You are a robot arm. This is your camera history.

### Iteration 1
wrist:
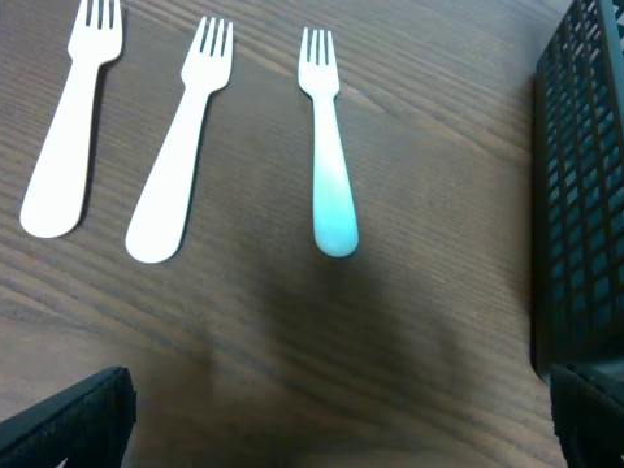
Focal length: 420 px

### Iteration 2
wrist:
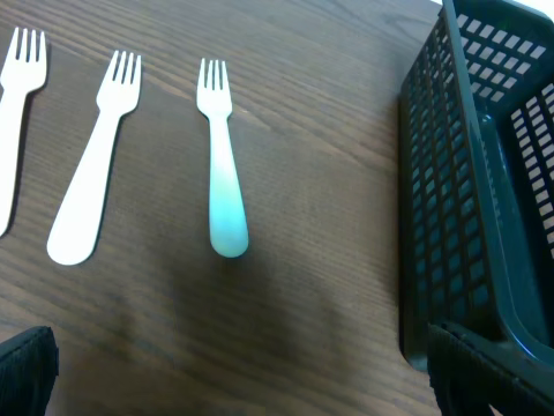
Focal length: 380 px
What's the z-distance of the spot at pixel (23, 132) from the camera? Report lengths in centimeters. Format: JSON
{"value_cm": 21.6}
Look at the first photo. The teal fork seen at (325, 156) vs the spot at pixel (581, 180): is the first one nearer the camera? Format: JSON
{"value": false}
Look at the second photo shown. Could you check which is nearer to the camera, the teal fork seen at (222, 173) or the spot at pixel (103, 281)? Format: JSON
{"value": "spot at pixel (103, 281)"}
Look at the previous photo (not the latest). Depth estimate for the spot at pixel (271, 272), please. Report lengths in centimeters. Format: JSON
{"value_cm": 20.2}
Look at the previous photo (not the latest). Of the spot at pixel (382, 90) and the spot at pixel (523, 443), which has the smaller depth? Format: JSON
{"value": "spot at pixel (523, 443)"}
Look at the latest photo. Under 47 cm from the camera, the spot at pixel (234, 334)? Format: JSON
{"value": true}
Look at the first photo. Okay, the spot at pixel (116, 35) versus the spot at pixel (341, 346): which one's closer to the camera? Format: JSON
{"value": "spot at pixel (341, 346)"}
